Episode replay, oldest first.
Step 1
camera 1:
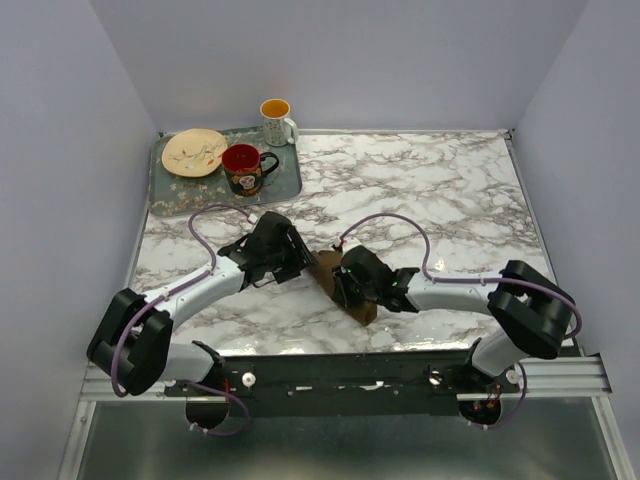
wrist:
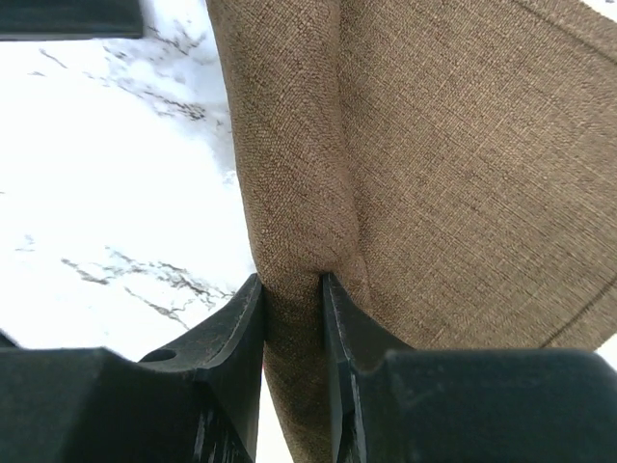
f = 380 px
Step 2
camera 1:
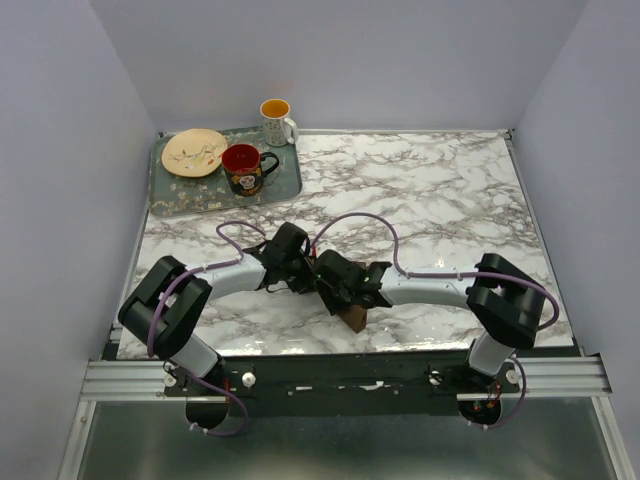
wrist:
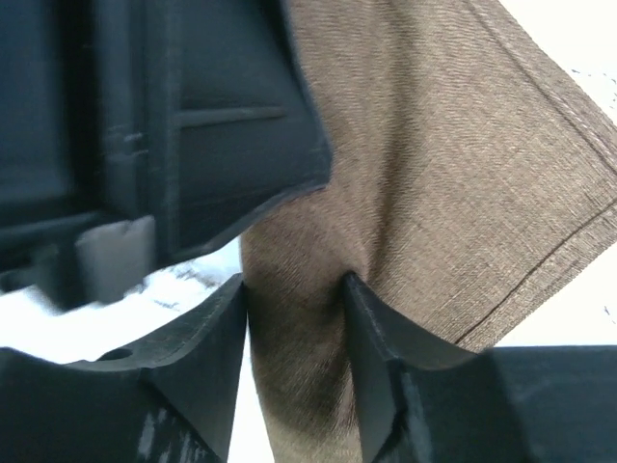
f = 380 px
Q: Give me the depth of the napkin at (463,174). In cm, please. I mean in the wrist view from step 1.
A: 13.8cm
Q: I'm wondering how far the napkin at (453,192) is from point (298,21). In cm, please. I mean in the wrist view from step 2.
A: 8.2cm
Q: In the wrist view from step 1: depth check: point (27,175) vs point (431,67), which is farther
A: Point (27,175)
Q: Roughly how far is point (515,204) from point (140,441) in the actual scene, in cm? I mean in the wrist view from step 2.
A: 14.2cm
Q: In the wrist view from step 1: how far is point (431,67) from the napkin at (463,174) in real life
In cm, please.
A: 4.0cm
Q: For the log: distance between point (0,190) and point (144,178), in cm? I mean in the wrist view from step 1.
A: 9.3cm
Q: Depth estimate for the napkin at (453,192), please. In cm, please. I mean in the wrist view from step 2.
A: 14.3cm
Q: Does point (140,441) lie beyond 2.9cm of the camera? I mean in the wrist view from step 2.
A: Yes
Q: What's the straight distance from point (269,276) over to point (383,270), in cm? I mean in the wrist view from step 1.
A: 4.9cm
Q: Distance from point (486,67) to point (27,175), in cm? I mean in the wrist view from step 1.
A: 22.0cm
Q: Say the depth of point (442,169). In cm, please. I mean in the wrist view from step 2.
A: 14.1cm
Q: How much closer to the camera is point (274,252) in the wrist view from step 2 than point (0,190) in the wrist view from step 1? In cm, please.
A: 6.9cm
